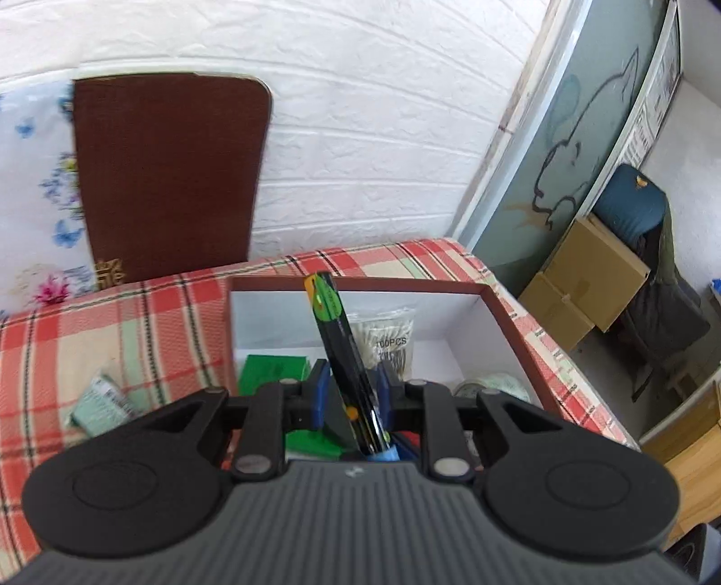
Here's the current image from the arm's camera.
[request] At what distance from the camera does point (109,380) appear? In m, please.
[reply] 0.228 m
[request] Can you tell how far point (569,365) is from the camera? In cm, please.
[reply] 45.6 cm
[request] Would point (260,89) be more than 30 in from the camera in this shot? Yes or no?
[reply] no
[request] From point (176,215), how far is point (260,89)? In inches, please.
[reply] 6.3 in
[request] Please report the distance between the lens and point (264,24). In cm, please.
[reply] 24.7 cm
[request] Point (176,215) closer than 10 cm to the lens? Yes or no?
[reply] no
